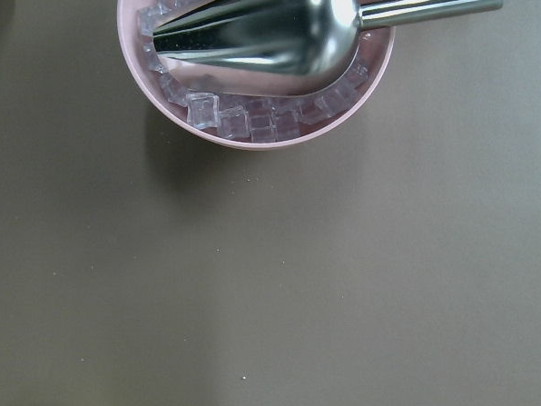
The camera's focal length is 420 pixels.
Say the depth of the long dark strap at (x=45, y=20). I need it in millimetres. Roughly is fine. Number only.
Long dark strap not visible.
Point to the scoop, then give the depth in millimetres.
(x=263, y=67), 302 mm
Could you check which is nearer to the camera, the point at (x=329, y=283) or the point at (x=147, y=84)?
point at (x=147, y=84)
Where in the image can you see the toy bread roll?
Not in view.
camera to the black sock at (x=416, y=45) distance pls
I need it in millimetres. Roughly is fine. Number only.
Not in view.
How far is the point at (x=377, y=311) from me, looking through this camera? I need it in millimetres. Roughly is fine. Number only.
374
